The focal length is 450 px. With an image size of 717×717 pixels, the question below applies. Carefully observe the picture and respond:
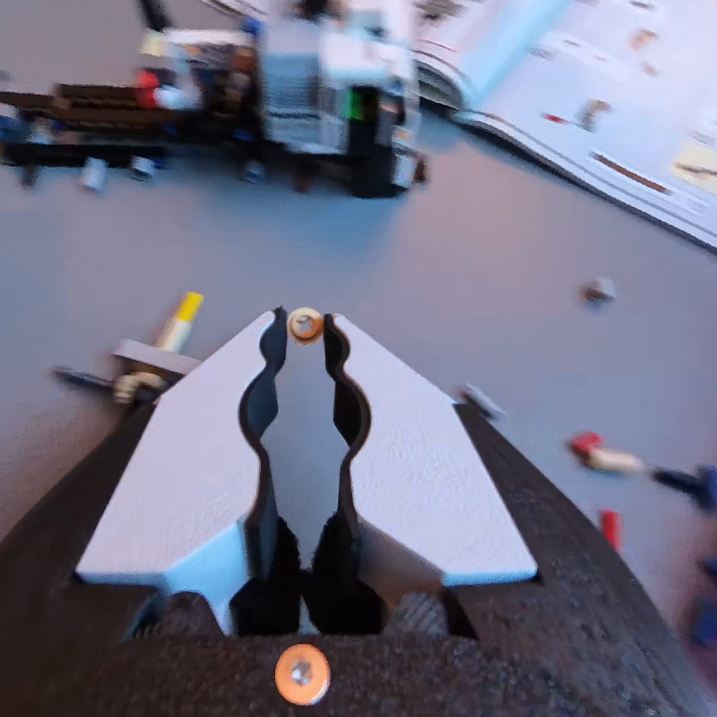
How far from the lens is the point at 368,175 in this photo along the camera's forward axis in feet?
0.699

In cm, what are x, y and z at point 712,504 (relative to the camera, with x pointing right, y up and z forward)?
(12.8, -5.4, 18.2)

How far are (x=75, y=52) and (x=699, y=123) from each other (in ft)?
1.146

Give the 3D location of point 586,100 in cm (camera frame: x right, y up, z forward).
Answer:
(11.8, 13.8, 25.8)

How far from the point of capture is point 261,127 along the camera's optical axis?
0.199 meters

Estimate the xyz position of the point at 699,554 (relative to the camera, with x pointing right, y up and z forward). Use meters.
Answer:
(0.121, -0.071, 0.177)

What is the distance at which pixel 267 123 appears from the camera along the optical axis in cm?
18.8

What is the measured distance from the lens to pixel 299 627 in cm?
15.3

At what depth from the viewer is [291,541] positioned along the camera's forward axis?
16.3 cm

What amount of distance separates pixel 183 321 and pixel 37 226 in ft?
0.316

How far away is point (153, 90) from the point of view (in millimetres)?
186

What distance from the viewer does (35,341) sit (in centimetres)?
18.2

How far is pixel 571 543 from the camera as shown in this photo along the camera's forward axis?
71 mm

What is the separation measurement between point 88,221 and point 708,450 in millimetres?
288

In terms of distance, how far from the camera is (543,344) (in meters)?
0.205

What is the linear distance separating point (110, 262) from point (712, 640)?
0.909 ft
